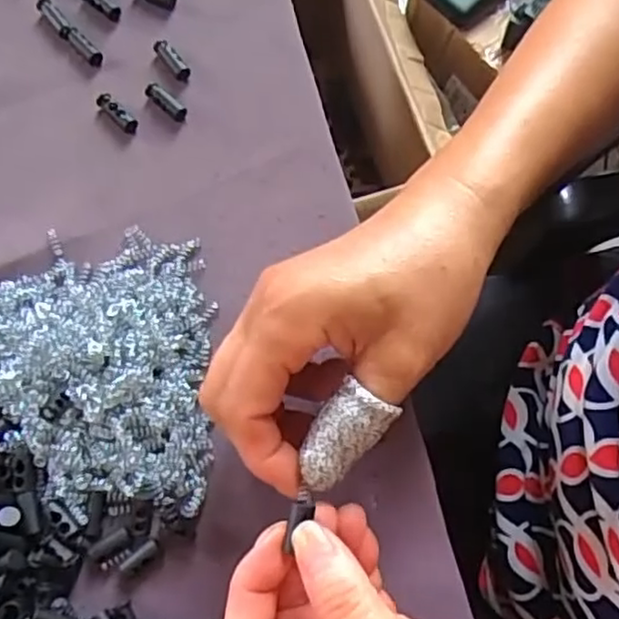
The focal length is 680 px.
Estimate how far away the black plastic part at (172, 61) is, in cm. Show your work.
Edge pixels: (156, 41), (188, 79)
Physical size ≈ 2.7 cm
Apparent size = √((188 - 156)² + (79 - 41)²) = 50 px
Distance = focal length × physical size / apparent size = 680 × 2.7 / 50 = 36.7 cm
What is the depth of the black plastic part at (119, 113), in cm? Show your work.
Edge pixels: (98, 96), (136, 132)
Physical size ≈ 2.8 cm
Apparent size = √((136 - 98)² + (132 - 96)²) = 52 px
Distance = focal length × physical size / apparent size = 680 × 2.8 / 52 = 36.6 cm
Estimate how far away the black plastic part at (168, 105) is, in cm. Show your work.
Edge pixels: (147, 85), (185, 118)
Physical size ≈ 2.7 cm
Apparent size = √((185 - 147)² + (118 - 85)²) = 50 px
Distance = focal length × physical size / apparent size = 680 × 2.7 / 50 = 36.7 cm
